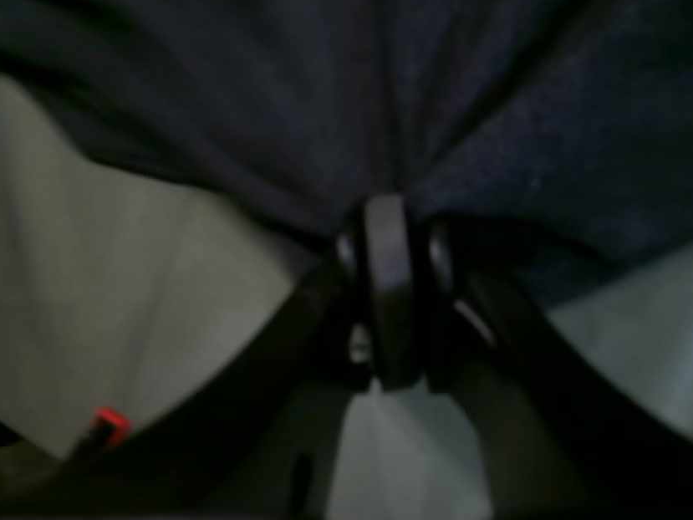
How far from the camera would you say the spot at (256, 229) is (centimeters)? 22.3 centimeters
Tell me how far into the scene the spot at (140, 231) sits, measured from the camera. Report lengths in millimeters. 248 millimeters
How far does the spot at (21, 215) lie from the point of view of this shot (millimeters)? 278 millimeters
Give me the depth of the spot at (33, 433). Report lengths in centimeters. 27.8 centimeters
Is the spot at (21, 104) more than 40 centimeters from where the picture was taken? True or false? false
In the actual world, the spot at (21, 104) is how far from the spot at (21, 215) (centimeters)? 6.1 centimeters
